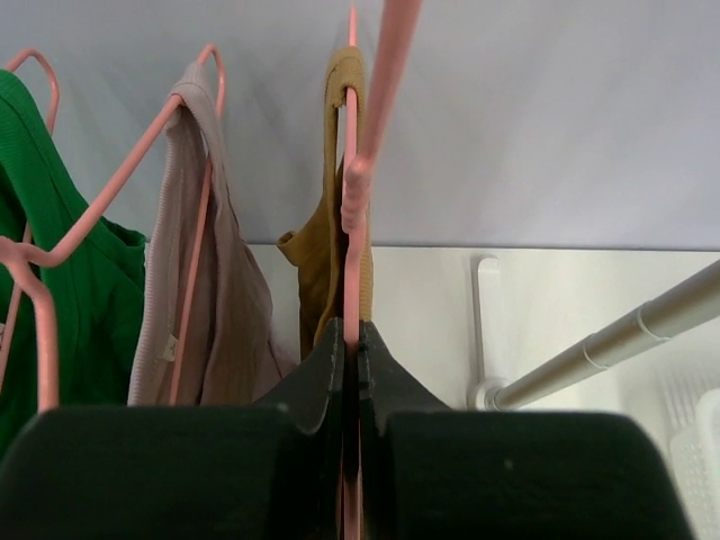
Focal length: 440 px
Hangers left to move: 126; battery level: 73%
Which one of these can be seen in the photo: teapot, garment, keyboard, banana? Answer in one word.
Garment
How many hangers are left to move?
There are 126 hangers left to move.
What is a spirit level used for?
Checking if a surface is level
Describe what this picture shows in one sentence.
A dark gripper is in front of pink wire hangers holding green, mauve and brown clothes, with a pale wall and a beige pole behind them.
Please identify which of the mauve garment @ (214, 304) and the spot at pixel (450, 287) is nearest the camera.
The mauve garment @ (214, 304)
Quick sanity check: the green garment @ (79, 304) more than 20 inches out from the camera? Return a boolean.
False
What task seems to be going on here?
Handling clothes on hangers
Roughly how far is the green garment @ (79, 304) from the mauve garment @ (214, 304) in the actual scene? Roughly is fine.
Around 3 inches
